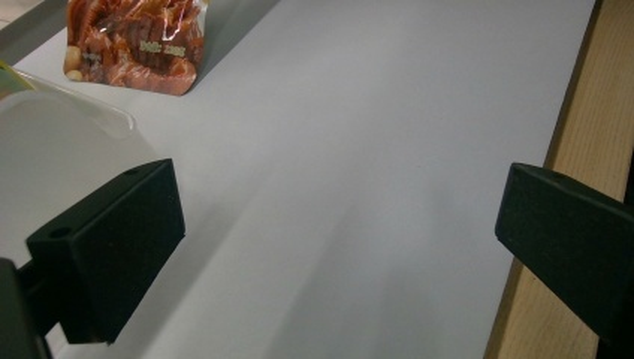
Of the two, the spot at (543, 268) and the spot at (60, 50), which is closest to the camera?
the spot at (543, 268)
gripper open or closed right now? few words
Open, jaws wide apart
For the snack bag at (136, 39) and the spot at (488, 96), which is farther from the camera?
the snack bag at (136, 39)
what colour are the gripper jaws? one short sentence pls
The gripper jaws are black.
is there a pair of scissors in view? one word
No
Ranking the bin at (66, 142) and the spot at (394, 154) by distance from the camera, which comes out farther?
the spot at (394, 154)
